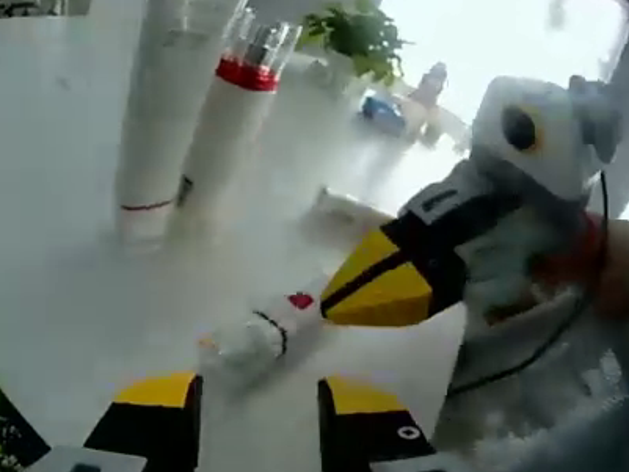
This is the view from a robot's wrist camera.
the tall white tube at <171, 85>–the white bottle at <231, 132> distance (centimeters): 5.7
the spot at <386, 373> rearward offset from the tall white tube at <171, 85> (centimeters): 8.4
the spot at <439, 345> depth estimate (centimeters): 28.2
